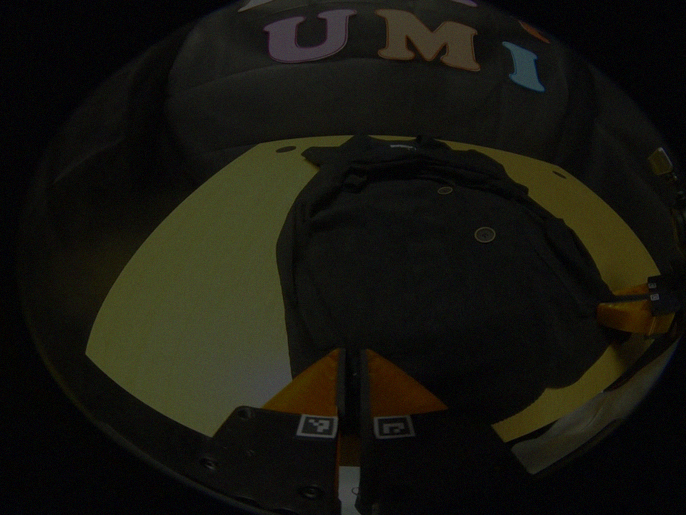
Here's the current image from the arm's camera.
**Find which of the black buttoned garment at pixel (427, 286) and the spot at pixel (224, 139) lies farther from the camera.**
spot at pixel (224, 139)

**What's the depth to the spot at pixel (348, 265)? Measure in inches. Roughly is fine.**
7

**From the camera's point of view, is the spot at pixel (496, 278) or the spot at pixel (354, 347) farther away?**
spot at pixel (496, 278)

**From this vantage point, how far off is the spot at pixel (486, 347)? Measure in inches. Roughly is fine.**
5

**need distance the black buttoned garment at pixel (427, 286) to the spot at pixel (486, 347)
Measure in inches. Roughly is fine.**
3

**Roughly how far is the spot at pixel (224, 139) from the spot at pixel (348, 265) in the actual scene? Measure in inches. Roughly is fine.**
30

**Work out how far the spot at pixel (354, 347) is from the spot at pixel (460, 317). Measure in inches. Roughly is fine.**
3

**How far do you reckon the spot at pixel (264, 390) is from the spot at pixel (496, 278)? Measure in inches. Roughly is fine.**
8

